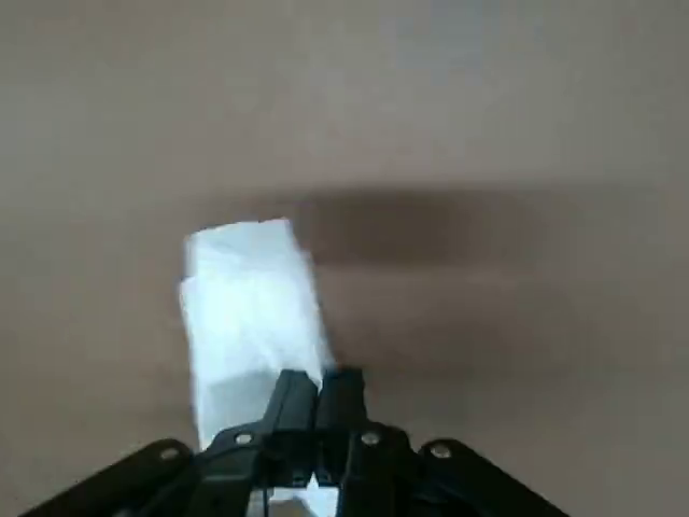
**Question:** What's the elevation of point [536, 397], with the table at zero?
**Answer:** 0.000 m

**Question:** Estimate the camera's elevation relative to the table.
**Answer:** 0.157 m

